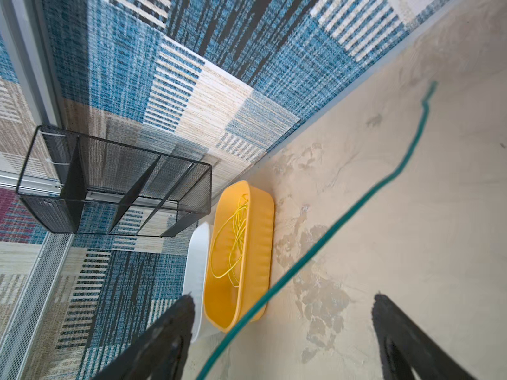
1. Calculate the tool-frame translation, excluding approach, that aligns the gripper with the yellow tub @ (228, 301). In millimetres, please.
112 millimeters left; 317 millimeters down
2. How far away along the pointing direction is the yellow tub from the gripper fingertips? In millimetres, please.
Around 242 millimeters
